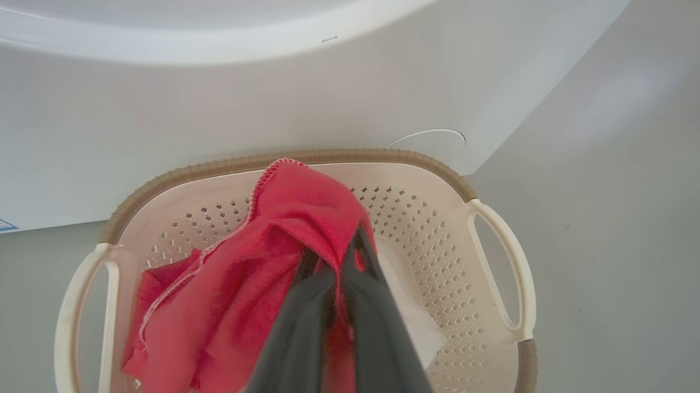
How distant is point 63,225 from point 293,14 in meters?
0.354

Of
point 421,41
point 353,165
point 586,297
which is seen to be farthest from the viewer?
point 586,297

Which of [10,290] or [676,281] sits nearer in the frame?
[10,290]

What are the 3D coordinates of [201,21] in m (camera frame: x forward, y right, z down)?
(0.201, -0.094, -0.111)

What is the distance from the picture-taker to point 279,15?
206mm

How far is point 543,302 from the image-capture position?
42.1cm

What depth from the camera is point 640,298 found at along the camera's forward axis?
45.2 cm

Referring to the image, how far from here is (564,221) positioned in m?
0.485

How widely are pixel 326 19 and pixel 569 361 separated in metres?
0.468

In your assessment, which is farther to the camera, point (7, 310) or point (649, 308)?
point (649, 308)

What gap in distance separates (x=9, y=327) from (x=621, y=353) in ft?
2.329

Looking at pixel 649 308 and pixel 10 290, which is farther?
pixel 649 308

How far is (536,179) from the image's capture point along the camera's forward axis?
1.675 ft

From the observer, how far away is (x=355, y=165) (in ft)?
1.005

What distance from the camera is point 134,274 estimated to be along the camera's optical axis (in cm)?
25.1

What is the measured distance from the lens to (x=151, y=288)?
254 millimetres

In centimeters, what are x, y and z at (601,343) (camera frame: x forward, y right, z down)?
(41.2, 32.9, 19.2)

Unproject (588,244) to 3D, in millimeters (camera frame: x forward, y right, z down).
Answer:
(476, 356, 71)

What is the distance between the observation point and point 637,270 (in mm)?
473

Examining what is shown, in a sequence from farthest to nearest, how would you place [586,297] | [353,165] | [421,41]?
[586,297], [353,165], [421,41]

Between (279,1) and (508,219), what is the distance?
0.412m

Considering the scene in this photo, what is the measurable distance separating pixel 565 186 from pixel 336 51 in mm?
471

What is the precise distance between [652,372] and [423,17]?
1.758 ft
